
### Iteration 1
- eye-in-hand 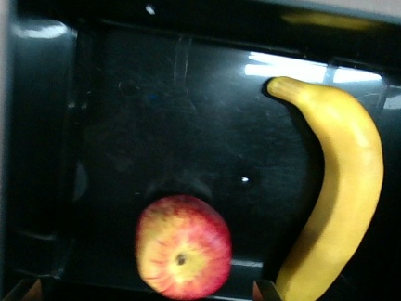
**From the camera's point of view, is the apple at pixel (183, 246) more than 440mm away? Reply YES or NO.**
NO


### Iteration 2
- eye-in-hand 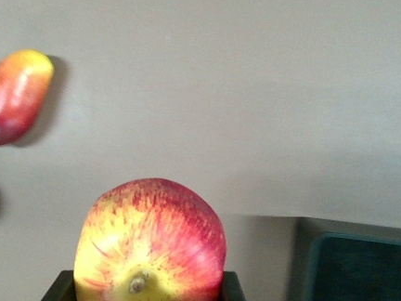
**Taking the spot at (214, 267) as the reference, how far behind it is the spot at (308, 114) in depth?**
277mm

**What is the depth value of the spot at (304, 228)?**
383mm

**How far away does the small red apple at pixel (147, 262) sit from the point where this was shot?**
132mm

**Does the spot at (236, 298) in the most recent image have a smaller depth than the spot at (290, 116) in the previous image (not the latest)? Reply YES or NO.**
YES

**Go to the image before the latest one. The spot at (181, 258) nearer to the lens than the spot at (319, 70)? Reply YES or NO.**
YES


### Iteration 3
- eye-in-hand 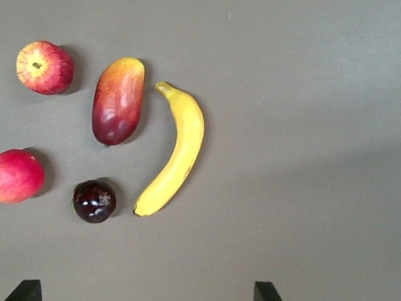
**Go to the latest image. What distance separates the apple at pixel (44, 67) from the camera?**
455mm

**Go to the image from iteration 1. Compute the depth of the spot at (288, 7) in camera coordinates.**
189mm

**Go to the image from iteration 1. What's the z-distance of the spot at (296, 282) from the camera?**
281mm

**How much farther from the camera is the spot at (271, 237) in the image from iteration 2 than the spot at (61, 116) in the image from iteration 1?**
157mm

